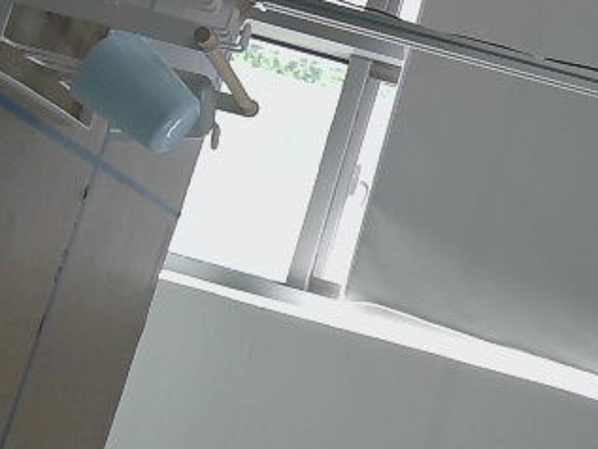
Along the viewing direction, how far away is the point at (x=102, y=153)? No need to be exact. Reply in plain English.
The point at (x=102, y=153) lies at roughly 104 cm from the camera.

How far away does the point at (x=138, y=285) sit from the point where this was shot? No need to be exact. Reply in plain English.
Seen from the camera, the point at (x=138, y=285) lies at a depth of 132 cm.

I want to know how far the point at (x=285, y=419) is from the camera. No need to be exact. Reply in plain English.
In camera coordinates, the point at (x=285, y=419) has a depth of 251 cm.

Find out if the point at (x=329, y=257) is farther than 570 cm from the camera
No.

Can you tell if the point at (x=587, y=310) is closer to the camera than the point at (x=99, y=325)?
No.

